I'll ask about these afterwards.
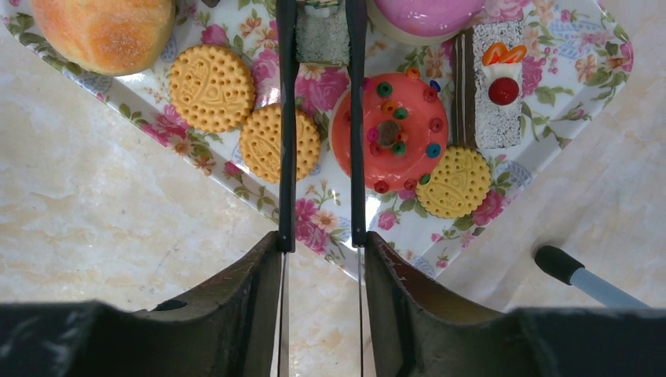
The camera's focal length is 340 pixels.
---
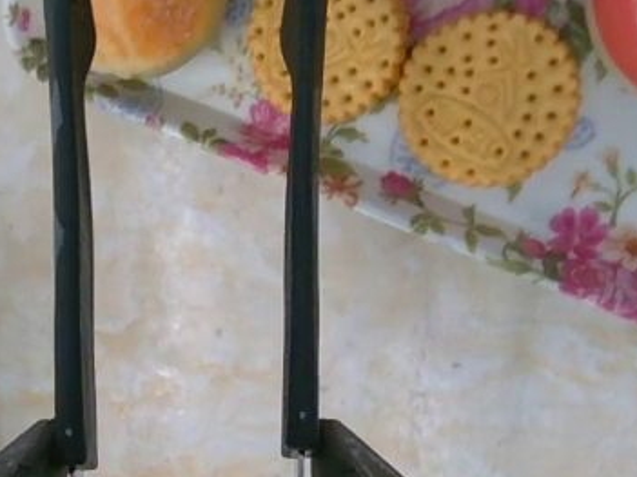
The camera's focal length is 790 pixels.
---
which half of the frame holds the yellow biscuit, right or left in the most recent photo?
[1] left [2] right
[2] right

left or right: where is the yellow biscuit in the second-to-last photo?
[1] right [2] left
[2] left

